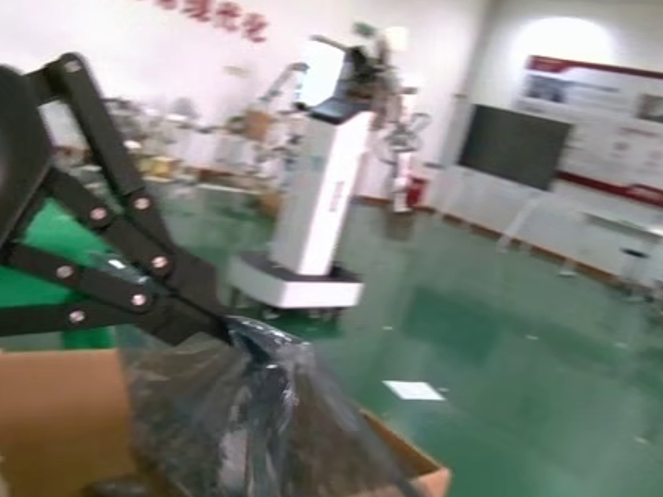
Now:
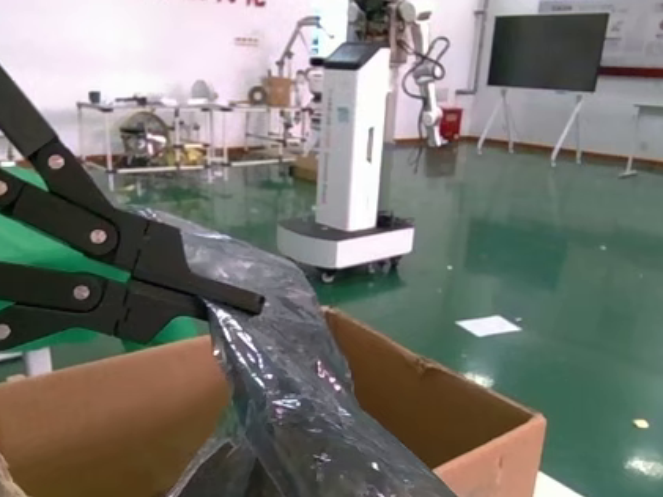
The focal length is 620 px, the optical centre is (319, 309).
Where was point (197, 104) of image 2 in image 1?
[177, 120]
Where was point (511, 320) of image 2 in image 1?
[435, 389]
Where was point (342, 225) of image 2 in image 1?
[295, 267]
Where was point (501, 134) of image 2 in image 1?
[459, 212]
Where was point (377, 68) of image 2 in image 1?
[356, 128]
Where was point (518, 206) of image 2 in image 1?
[463, 283]
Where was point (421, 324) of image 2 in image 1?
[351, 376]
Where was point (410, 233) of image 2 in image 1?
[357, 288]
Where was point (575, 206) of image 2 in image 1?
[514, 294]
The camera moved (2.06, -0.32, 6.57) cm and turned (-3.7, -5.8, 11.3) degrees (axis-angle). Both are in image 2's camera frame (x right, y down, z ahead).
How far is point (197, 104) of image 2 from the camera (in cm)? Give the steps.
Same point in image 1: (177, 120)
Lens distortion: small
Corrected for the turn = (177, 120) rotated by (3.7, 5.8, -11.3) degrees = (201, 106)
Shift in x = 201 − 197 = 4 px, too small to triangulate
Depth ≈ 540.6 cm
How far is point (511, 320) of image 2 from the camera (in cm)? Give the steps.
Same point in image 1: (435, 389)
Lens distortion: small
Corrected for the turn = (435, 389) rotated by (3.7, 5.8, -11.3) degrees = (510, 319)
Shift in x = 510 − 511 = -1 px, too small to triangulate
Depth ≈ 279.4 cm
